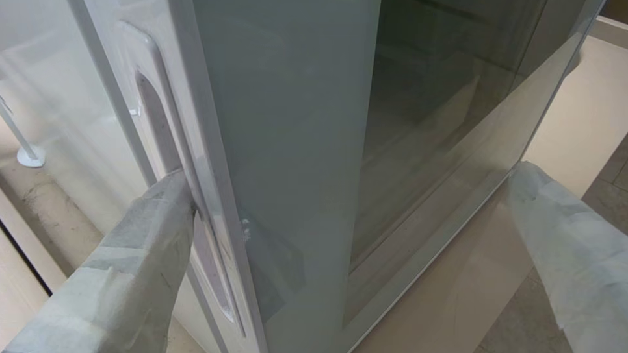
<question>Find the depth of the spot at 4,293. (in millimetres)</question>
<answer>The camera is separated from the spot at 4,293 by 396 millimetres.</answer>
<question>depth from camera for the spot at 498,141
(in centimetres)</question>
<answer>The depth of the spot at 498,141 is 36.2 centimetres.</answer>
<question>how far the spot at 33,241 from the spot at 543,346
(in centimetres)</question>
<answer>The Euclidean distance from the spot at 33,241 to the spot at 543,346 measures 137.5 centimetres.</answer>
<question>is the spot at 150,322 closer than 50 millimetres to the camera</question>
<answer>no</answer>
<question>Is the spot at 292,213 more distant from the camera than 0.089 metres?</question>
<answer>yes</answer>
